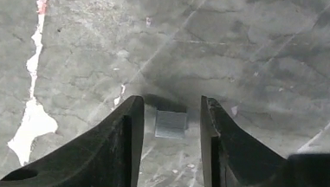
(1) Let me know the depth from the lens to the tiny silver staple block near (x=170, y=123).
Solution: 16 centimeters.
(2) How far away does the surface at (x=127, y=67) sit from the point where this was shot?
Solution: 15 centimeters.
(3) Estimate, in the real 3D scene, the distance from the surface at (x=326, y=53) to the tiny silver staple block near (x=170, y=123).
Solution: 7 centimeters.
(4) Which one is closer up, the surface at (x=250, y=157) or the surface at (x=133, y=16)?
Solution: The surface at (x=250, y=157).
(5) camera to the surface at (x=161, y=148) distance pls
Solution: 17 centimeters.
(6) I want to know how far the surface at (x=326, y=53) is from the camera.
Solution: 14 centimeters.
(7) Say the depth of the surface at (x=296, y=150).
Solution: 17 centimeters.
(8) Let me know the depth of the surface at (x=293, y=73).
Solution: 15 centimeters.
